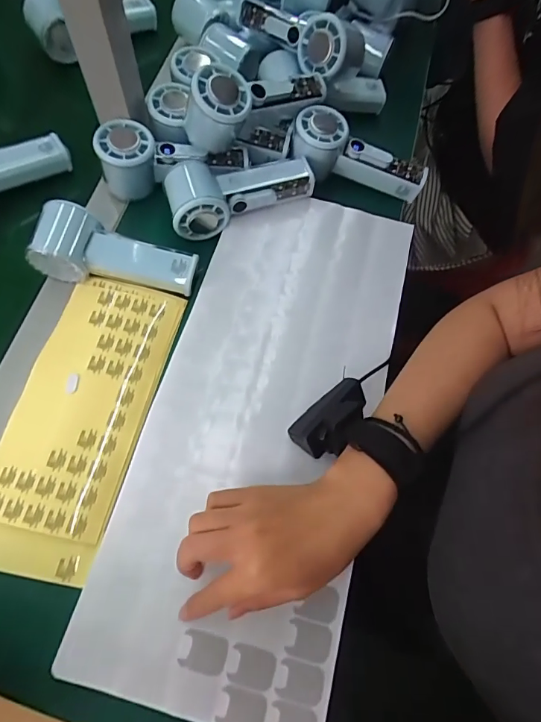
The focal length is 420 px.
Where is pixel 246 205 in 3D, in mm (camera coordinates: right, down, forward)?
(-25, -163, 441)

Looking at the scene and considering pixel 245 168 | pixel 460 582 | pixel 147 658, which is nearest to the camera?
pixel 460 582

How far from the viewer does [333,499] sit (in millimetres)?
305

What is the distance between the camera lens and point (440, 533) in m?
0.314

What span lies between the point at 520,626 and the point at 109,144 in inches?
19.53

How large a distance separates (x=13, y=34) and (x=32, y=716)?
868mm

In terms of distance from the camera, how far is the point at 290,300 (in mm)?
422

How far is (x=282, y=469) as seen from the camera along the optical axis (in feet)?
1.154

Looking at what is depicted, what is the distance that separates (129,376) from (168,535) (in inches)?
5.60

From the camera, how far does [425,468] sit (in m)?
0.306

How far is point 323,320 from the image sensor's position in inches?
16.54

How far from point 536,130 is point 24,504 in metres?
0.684

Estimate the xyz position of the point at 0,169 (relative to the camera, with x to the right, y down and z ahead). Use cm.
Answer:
(-27.7, -19.6, 43.2)

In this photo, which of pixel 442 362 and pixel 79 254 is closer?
pixel 442 362

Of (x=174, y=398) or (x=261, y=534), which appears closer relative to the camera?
(x=261, y=534)

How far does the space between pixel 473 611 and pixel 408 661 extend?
277 mm

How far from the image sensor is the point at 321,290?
1.417 ft

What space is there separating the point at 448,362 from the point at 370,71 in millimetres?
416

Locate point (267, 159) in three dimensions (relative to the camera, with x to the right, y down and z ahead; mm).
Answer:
(-4, -223, 465)

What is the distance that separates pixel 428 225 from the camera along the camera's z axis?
744 millimetres

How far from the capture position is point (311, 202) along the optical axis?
47.0 cm

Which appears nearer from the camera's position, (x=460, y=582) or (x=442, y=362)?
(x=460, y=582)

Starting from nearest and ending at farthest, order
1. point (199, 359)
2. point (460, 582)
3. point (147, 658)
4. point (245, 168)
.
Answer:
point (460, 582) < point (147, 658) < point (199, 359) < point (245, 168)
